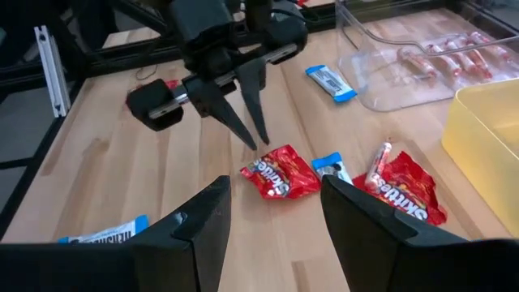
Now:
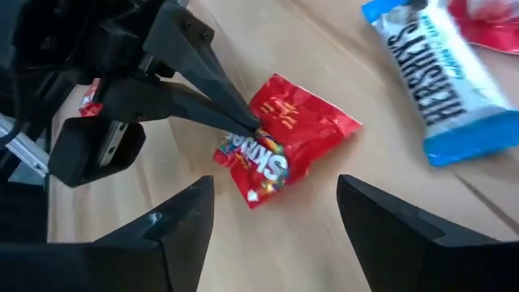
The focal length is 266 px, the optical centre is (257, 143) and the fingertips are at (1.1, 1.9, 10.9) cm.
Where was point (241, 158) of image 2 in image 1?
[259, 176]
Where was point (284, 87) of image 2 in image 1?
[292, 153]
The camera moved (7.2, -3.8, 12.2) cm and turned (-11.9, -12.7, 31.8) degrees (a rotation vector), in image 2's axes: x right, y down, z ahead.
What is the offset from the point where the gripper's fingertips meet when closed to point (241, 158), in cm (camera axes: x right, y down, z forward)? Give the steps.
Same point in image 1: (259, 176)
Lens distortion: small
With the camera's turn undone = (259, 176) rotated by (11.9, 12.7, -31.8) degrees = (319, 101)
Disparity in x = 319 - 241 = 78 px
Pixels from centre = 319 - 257 = 62 px
Depth = (focal length * move right - pixels from centre * move ahead) / disparity = (266 * 7.2 - 62 * 12.2) / 78 = (1915.2 - 756.4) / 78 = 1158.8 / 78 = 14.9 cm
Right of the camera = (x - centre x) * depth / focal length = (241 - 257) * 14.9 / 266 = -0.9 cm
Down from the camera = (y - centre y) * depth / focal length = (158 - 143) * 14.9 / 266 = 0.8 cm
From the fingertips = (right, down, depth) - fingertips = (-0.9, 0.8, 14.9) - (1.1, 1.9, 10.9) = (-2.0, -1.1, 4.0) cm
Between the fingers? no
